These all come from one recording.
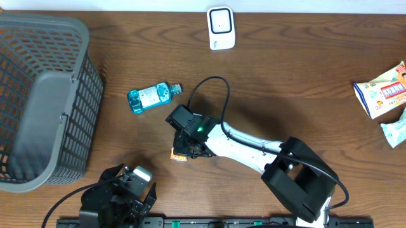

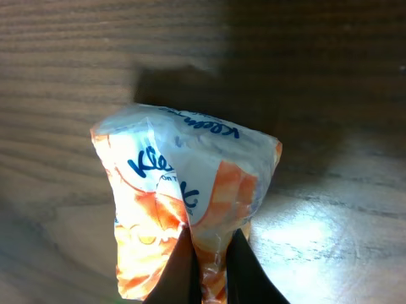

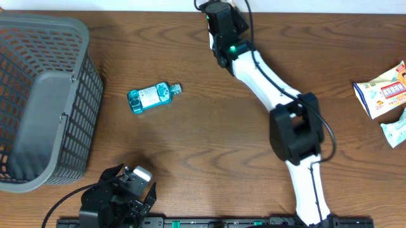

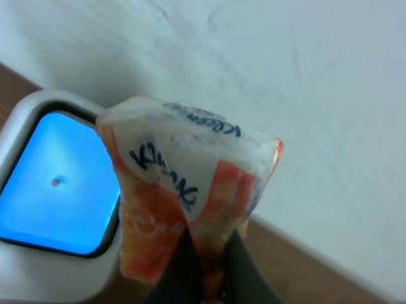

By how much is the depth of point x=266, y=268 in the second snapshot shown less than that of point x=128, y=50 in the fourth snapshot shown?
9.6 cm.
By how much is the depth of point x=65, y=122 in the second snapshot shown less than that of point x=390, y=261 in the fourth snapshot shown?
33.9 cm.
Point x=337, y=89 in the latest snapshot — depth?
21.0 cm.
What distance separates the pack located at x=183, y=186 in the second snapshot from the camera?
7.7 cm.
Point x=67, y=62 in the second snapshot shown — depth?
10.0 cm.
